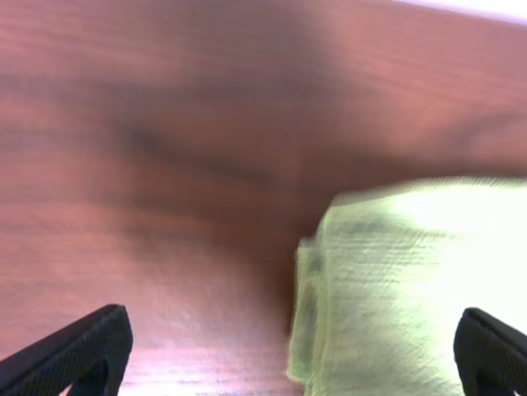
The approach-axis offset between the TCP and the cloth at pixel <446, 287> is 0.068 metres.
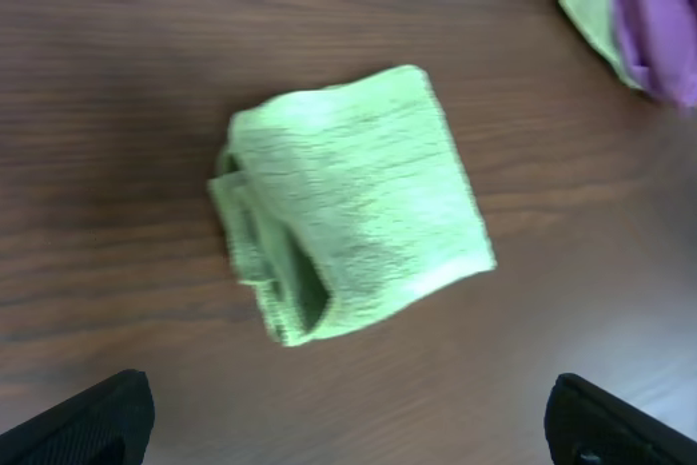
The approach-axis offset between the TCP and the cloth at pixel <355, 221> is 0.136 metres.
